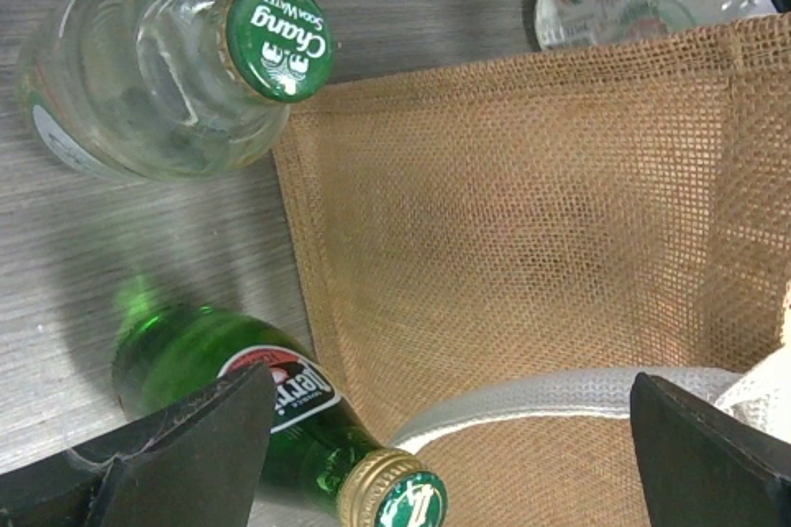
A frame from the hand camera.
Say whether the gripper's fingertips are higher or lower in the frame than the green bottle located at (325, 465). Higher
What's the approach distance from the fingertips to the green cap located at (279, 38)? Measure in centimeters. 5.6 cm
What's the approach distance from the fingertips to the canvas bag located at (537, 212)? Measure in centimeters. 8.5 cm
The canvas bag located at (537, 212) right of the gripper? Yes
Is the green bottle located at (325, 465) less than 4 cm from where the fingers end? No
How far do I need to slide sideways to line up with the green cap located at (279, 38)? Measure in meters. Left: 0.039 m
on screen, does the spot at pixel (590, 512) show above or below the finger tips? Below
